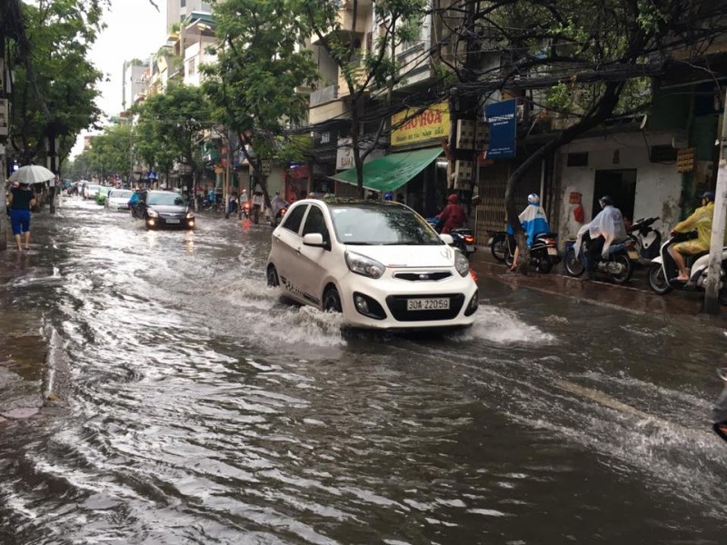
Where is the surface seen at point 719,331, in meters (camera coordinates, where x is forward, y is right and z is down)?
(8.80, 4.54, 0.76)

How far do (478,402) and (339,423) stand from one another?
46.5 inches

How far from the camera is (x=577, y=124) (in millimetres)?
13328

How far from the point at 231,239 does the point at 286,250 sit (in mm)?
14615

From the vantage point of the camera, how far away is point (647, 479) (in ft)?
12.9

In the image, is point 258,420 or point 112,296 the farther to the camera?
point 112,296

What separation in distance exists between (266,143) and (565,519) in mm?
25391

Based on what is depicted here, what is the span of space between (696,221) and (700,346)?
146 inches

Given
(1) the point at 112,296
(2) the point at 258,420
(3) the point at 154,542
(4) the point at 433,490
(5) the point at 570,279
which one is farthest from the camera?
(5) the point at 570,279

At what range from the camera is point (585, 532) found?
3311 mm

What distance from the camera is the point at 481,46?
17.6 metres

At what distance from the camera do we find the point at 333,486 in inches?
151

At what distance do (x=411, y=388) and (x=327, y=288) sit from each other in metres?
2.47

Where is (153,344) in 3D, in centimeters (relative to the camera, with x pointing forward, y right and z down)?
(738, -225, 77)

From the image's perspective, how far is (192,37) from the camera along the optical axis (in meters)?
67.4

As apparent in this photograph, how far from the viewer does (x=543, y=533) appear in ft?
10.8

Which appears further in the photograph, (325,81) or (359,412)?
(325,81)

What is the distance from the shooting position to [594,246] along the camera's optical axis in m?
13.3

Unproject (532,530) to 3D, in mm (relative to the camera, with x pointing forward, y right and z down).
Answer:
(3348, 817, 1249)

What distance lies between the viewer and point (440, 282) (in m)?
7.40

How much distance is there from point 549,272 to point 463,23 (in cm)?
560

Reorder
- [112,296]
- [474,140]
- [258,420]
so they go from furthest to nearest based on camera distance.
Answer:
1. [474,140]
2. [112,296]
3. [258,420]

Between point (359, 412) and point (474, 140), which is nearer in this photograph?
point (359, 412)
